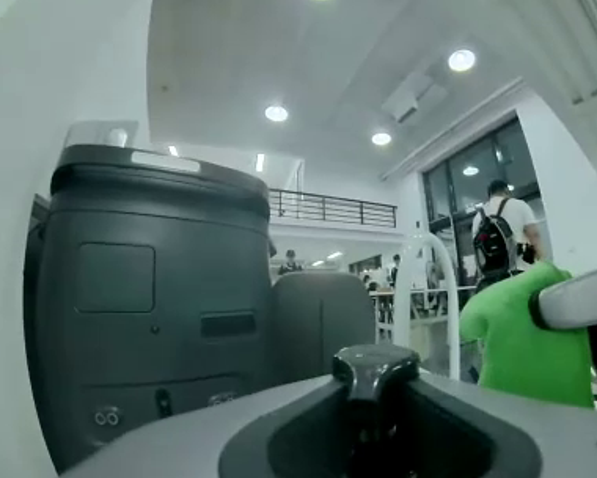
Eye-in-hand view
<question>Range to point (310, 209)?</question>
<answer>Its depth is about 6.15 metres.</answer>
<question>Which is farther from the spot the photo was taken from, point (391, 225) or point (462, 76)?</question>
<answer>Point (391, 225) is further away.</answer>
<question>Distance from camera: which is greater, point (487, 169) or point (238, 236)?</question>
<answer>point (487, 169)</answer>
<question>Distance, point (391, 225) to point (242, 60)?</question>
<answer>5.48 metres</answer>
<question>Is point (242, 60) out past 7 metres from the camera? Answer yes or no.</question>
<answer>no</answer>
